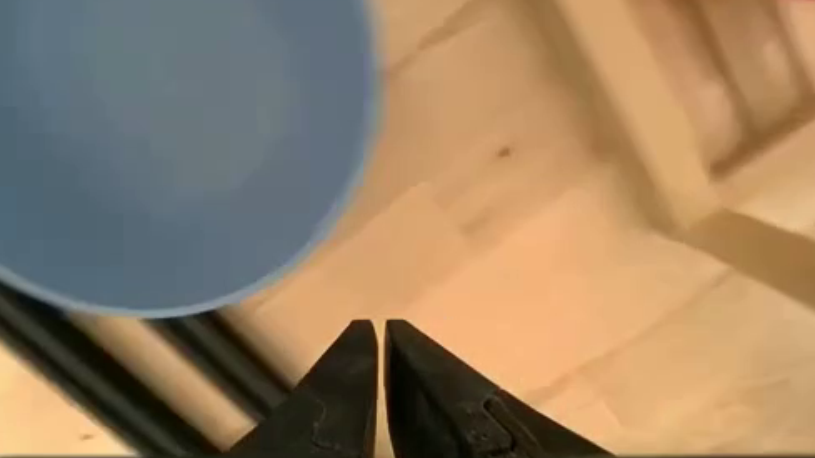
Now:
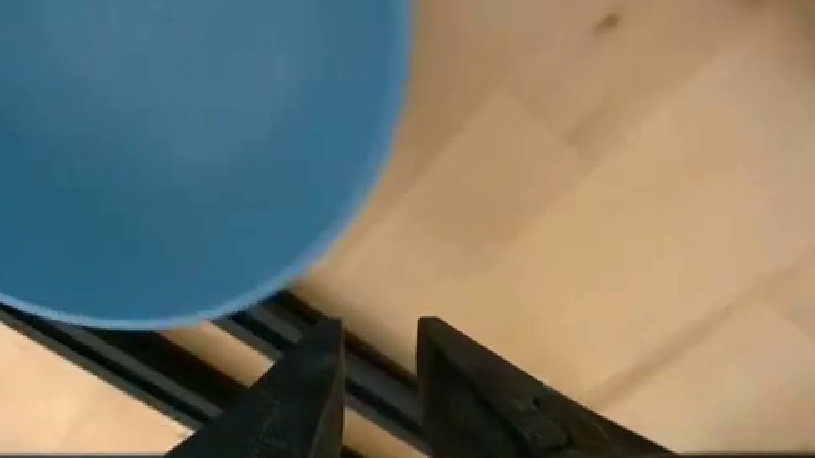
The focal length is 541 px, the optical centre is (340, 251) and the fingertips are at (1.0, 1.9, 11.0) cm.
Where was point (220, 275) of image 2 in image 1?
[190, 281]
